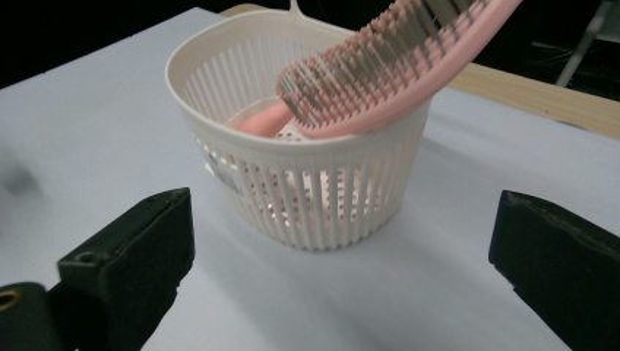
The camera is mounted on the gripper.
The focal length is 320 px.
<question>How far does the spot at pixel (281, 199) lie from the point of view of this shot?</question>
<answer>Maybe 17.0 cm.</answer>
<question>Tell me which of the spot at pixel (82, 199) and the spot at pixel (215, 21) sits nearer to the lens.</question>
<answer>The spot at pixel (82, 199), it seems.</answer>
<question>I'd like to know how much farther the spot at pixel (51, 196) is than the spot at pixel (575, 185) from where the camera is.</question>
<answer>Something like 3.9 cm.</answer>
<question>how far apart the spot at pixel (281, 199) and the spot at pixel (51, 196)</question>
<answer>Approximately 22.4 cm.</answer>
